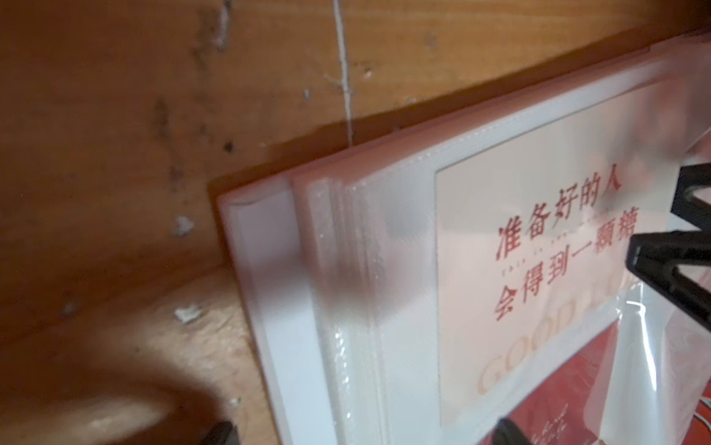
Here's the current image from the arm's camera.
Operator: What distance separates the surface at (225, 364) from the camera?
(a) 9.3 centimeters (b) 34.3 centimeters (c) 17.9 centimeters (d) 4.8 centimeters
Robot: (a)
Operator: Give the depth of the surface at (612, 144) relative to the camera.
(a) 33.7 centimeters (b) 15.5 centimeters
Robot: (b)
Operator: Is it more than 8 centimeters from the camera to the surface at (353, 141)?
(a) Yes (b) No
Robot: (a)
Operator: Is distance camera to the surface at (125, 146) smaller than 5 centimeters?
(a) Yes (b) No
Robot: (b)
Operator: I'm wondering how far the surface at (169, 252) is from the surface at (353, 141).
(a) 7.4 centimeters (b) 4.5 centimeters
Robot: (b)
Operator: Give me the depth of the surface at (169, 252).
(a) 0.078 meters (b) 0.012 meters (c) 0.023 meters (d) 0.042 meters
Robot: (a)
